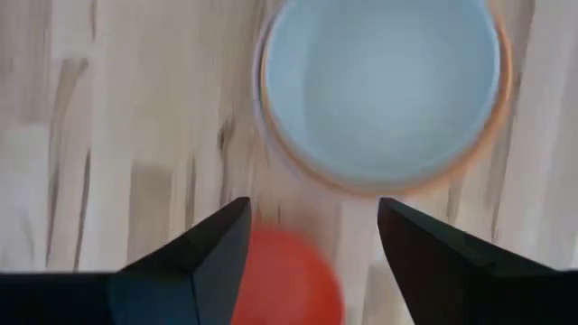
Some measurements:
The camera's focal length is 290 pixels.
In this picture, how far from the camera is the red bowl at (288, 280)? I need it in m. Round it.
0.31

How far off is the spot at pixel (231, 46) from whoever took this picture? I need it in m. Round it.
0.30

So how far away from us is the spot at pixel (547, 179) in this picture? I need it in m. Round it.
0.31

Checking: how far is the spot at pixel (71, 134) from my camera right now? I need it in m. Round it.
0.31

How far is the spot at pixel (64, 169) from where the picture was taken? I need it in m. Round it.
0.31

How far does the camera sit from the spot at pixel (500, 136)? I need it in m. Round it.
0.30

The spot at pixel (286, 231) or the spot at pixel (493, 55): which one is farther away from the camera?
spot at pixel (286, 231)

